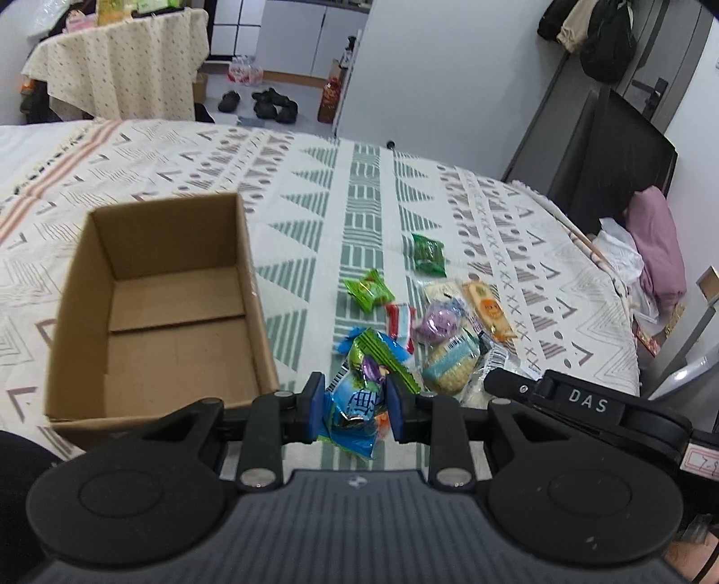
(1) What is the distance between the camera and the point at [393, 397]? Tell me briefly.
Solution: The point at [393, 397] sits about 115 millimeters away.
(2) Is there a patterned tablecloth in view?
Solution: yes
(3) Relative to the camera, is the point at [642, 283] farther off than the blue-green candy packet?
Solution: yes
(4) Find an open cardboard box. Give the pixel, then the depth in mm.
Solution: [157, 315], 270 millimeters
